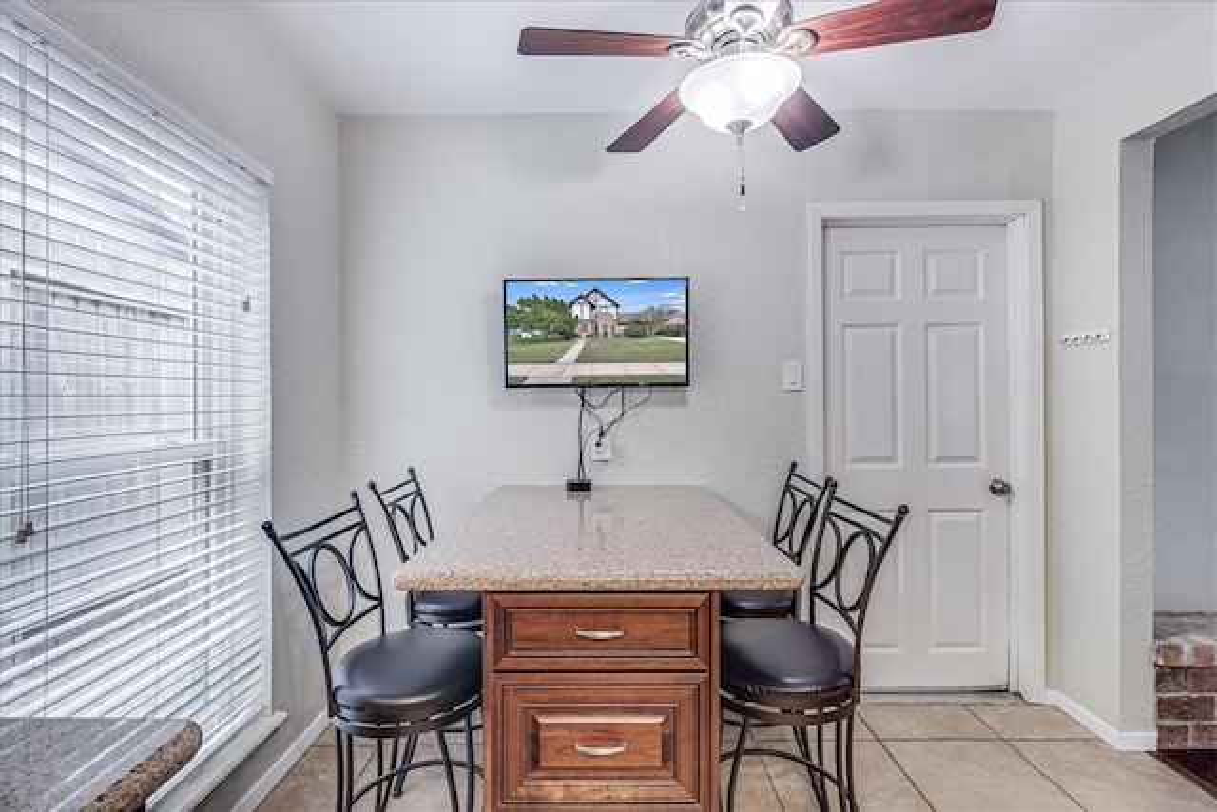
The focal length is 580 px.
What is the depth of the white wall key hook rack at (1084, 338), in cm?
221.2
